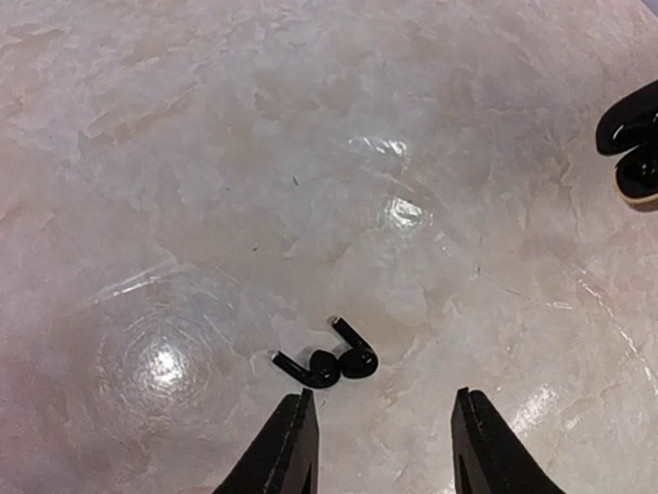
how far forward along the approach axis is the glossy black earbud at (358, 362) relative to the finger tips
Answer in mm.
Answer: 83 mm
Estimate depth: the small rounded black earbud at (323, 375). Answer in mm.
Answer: 195 mm
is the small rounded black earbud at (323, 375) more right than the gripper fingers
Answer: no
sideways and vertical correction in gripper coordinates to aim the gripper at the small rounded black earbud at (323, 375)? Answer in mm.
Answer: left 26 mm, down 76 mm
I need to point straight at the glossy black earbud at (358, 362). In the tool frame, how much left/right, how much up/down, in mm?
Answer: left 10 mm, down 76 mm
